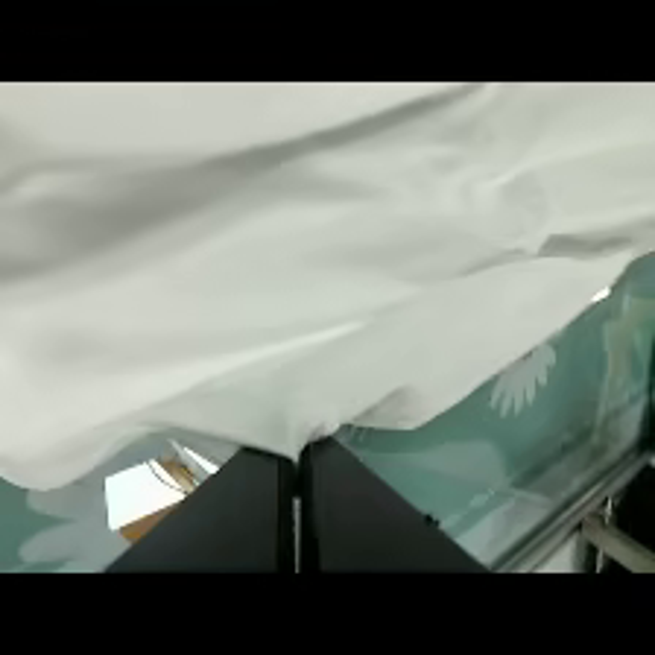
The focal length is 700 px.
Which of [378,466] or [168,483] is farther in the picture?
[378,466]

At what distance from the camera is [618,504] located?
0.666m

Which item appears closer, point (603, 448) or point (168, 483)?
point (168, 483)

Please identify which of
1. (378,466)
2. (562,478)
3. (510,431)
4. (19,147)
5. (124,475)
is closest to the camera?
(19,147)

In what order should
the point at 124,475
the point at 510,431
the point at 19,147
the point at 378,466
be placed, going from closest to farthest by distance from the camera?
the point at 19,147, the point at 124,475, the point at 378,466, the point at 510,431

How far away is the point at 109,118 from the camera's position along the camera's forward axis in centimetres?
24.4

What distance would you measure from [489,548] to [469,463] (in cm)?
9.4

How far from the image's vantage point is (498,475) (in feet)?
1.716

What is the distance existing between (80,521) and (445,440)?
25.7 cm

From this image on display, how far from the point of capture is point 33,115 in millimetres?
226

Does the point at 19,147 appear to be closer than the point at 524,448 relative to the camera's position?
Yes

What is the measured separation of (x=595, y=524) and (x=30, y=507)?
0.522 metres

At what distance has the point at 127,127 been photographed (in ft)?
0.817

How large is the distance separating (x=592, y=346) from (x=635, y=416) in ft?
0.528

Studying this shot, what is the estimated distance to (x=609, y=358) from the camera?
628 millimetres

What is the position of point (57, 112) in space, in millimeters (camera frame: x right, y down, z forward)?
(-82, -75, 231)

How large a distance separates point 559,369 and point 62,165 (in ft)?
1.436

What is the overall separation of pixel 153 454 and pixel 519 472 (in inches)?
13.62

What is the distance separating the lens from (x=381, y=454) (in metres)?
0.414

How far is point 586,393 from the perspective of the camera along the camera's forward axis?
0.608 m

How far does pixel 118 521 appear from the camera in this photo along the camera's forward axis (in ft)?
0.948

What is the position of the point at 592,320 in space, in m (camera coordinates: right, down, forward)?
(0.237, -0.015, 0.580)

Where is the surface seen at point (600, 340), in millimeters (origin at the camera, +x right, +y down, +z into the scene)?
(255, 2, 606)
